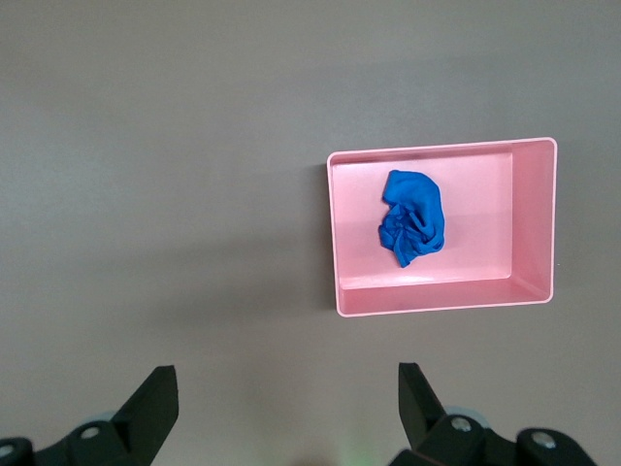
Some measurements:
measured distance the pink bin located at column 442, row 296 to pixel column 262, row 304:
30.1 cm.
the pink bin located at column 442, row 296 z-depth:
59.3 cm.
which farther pixel column 165, row 331 or pixel column 390, row 20:
Pixel column 165, row 331.
depth to pixel column 389, row 244:
62.3 cm.
measured depth of the blue cloth located at column 412, row 215:
59.6 cm.
distance camera to pixel column 277, row 428:
69.7 cm.
pixel column 232, row 282 depth from viewpoint:
65.0 cm.
